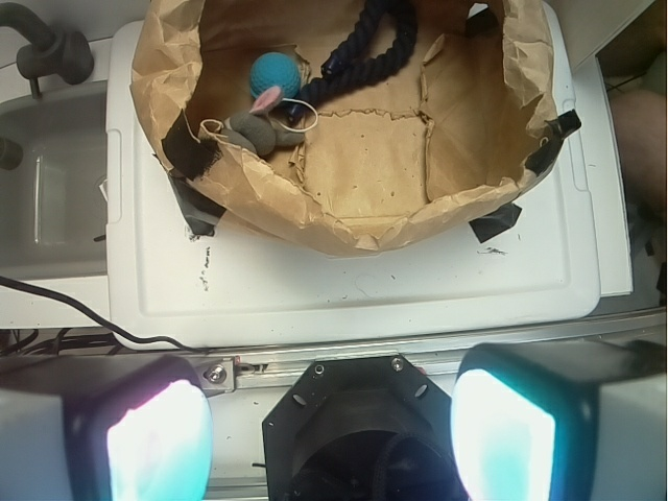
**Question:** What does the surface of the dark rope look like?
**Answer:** Twisted, with spiralling strands

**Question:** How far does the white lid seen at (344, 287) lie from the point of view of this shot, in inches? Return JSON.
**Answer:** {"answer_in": 10.9}

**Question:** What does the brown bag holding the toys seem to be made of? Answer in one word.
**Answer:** Paper

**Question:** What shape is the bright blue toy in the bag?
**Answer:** Round, like a ball

